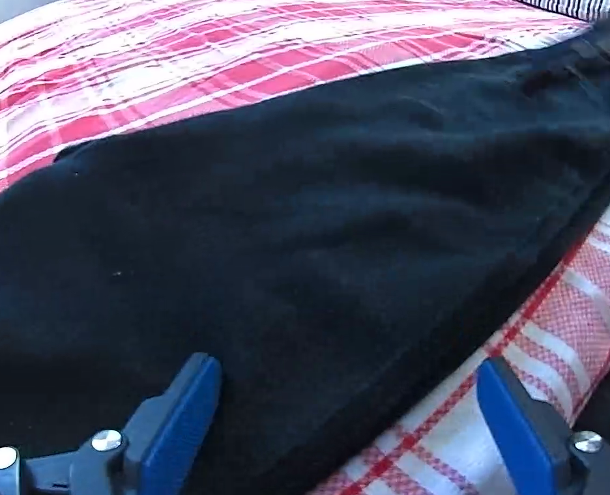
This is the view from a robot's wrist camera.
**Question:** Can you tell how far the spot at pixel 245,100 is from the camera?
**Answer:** around 9.3 inches

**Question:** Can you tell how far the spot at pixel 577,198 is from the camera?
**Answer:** around 6.8 inches

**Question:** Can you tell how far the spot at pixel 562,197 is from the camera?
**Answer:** around 6.7 inches

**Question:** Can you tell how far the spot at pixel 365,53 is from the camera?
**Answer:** around 11.4 inches

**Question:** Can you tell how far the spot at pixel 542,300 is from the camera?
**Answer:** around 5.7 inches

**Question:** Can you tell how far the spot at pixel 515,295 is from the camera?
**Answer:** around 5.6 inches

